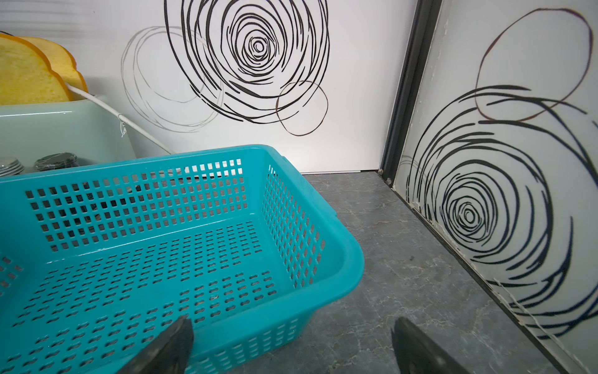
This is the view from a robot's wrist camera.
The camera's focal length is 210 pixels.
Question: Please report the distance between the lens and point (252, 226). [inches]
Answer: It's about 13.0 inches away.

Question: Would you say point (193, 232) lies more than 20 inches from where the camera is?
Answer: no

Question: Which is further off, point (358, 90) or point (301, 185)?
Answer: Point (358, 90) is more distant.

